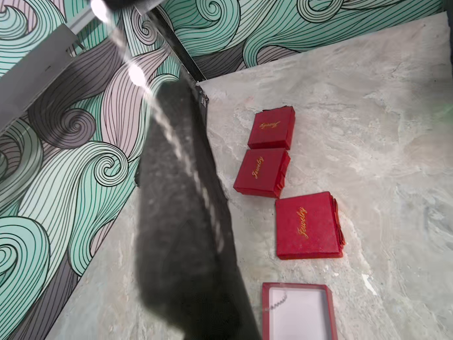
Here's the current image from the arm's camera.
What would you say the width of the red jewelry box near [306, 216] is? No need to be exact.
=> around 9 centimetres
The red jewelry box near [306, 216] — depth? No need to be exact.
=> around 33 centimetres
